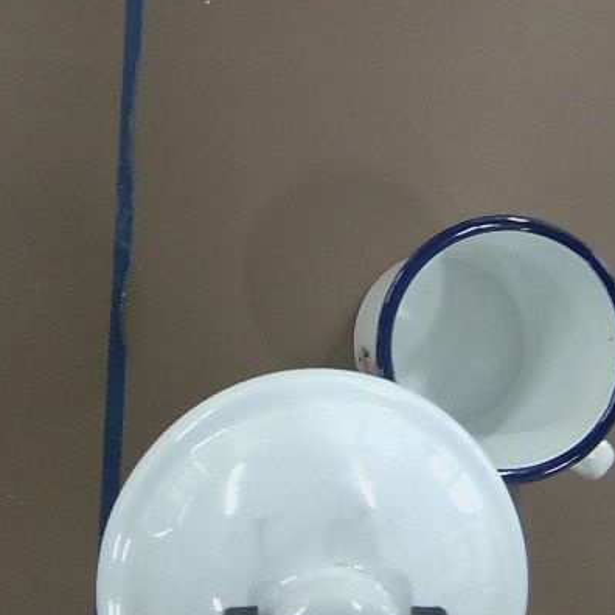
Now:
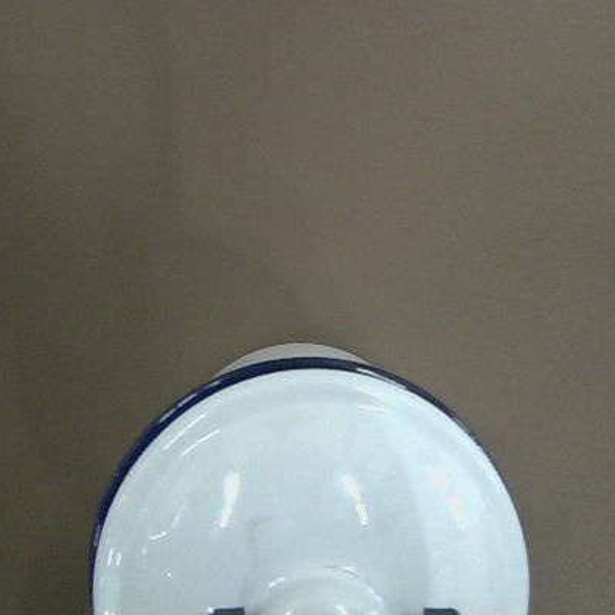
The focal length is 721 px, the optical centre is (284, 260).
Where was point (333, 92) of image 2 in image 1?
[455, 86]
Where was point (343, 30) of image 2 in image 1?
[462, 44]
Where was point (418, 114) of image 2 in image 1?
[513, 102]
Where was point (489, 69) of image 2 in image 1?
[560, 73]
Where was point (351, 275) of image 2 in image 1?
[470, 211]
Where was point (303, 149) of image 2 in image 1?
[436, 124]
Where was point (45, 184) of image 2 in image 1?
[257, 144]
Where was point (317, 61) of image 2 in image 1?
[445, 64]
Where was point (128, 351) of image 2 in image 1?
[315, 263]
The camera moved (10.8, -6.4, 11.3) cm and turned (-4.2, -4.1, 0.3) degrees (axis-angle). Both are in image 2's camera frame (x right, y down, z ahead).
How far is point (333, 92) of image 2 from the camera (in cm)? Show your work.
Match in image 1: (455, 86)
Lens distortion: small
With the camera's turn undone = (455, 86) rotated by (4.2, 4.1, -0.3) degrees = (514, 24)
Parallax in x = 514 - 333 = 181 px
Pixels from centre = 514 - 284 = 230 px
Depth = (focal length · move right - pixels from centre · move ahead) / parallax = (721 · 10.8 - 230 · 11.3) / 181 = (7786.8 - 2599) / 181 = 5187.8 / 181 = 28.7 cm
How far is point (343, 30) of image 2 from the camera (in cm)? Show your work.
Match in image 1: (462, 44)
Lens distortion: small
With the camera's turn undone = (462, 44) rotated by (4.2, 4.1, -0.3) degrees = (522, -21)
Parallax in x = 522 - 343 = 179 px
Pixels from centre = 522 - 284 = 238 px
Depth = (focal length · move right - pixels from centre · move ahead) / parallax = (721 · 10.8 - 238 · 11.3) / 179 = (7786.8 - 2689.4) / 179 = 5097.4 / 179 = 28.5 cm
